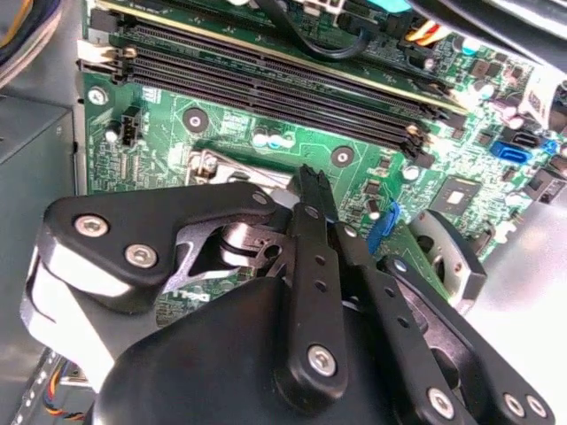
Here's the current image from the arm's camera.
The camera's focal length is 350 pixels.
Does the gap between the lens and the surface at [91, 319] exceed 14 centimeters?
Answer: No
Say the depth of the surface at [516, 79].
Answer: About 16.2 centimeters
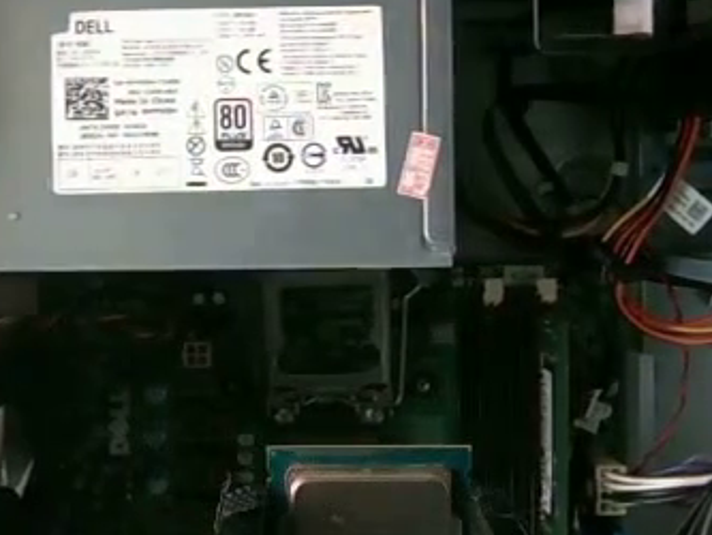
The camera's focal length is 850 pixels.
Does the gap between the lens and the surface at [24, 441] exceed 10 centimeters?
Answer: Yes
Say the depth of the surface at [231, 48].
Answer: About 19.4 centimeters
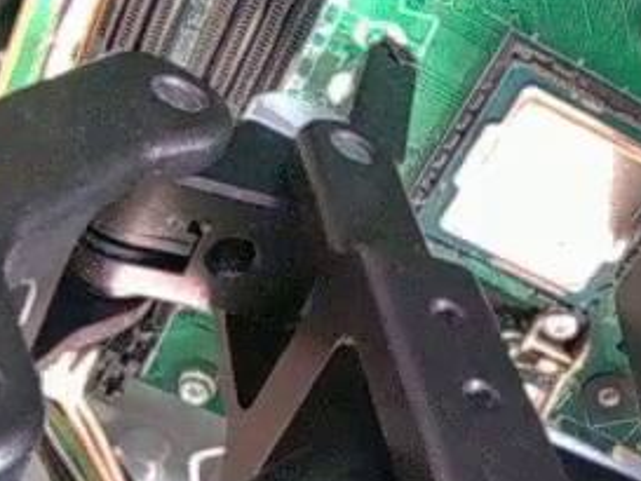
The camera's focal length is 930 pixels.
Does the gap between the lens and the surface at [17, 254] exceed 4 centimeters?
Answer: Yes
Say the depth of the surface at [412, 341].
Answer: About 8.1 centimeters
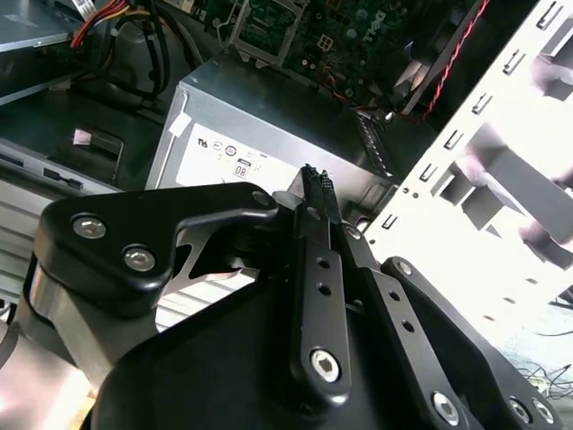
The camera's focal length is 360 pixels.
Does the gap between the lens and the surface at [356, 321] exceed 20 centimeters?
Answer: No
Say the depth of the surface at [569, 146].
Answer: About 36.4 centimeters
